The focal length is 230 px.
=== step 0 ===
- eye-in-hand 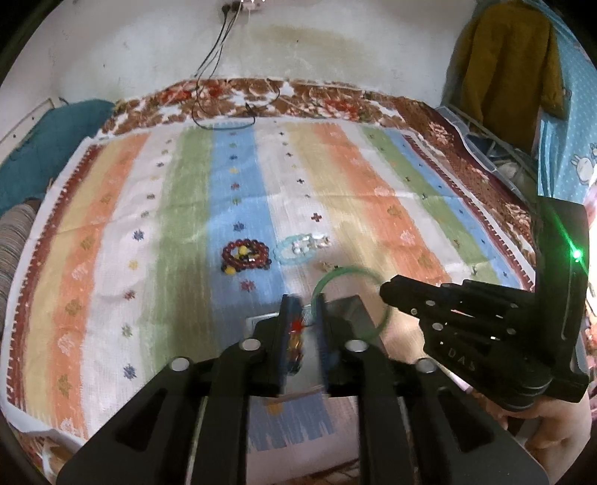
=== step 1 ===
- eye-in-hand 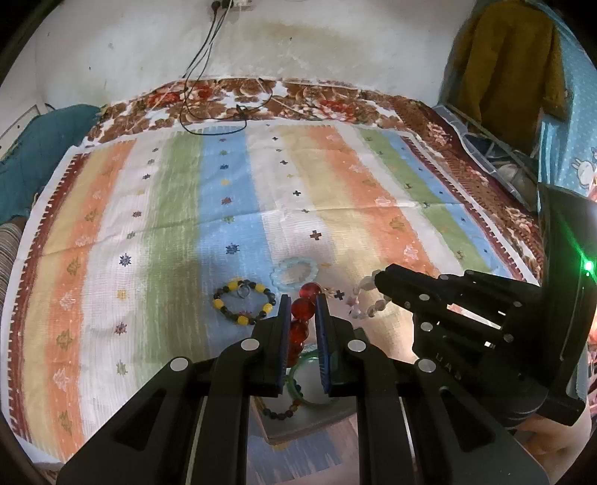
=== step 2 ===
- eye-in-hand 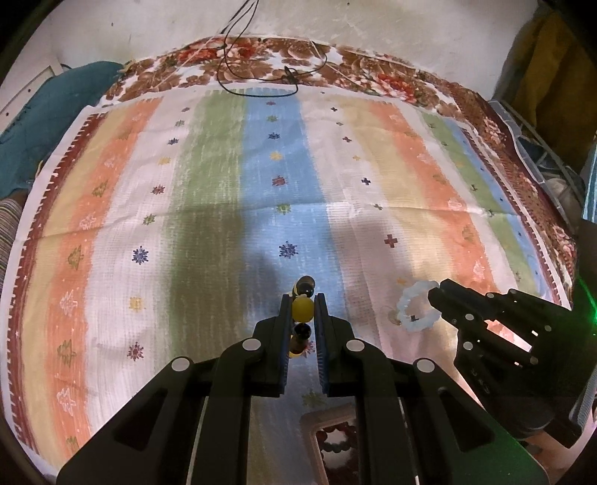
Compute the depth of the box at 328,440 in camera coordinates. Approximately 0.171 m.
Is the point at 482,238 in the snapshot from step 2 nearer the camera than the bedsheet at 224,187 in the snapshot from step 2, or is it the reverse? The bedsheet at 224,187 in the snapshot from step 2.
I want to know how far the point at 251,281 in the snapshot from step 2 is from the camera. Approximately 0.252 m.
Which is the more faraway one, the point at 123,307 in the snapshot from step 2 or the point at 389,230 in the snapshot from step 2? The point at 389,230 in the snapshot from step 2.
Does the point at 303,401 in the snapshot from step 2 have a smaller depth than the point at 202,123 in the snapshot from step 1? Yes.
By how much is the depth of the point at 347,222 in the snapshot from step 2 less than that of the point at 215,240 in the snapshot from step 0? 0.053 m.
